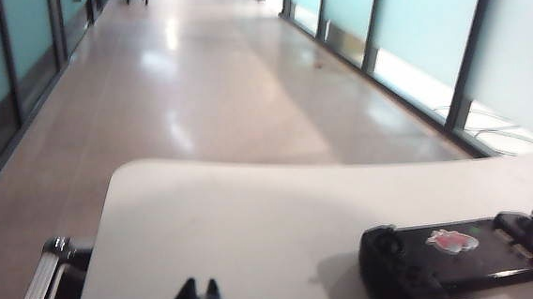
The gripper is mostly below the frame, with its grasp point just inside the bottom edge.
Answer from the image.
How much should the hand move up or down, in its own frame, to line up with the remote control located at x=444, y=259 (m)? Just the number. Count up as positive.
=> -0.237
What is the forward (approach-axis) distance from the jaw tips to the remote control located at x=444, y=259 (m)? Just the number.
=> 0.238
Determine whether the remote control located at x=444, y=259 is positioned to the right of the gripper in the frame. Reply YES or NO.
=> YES
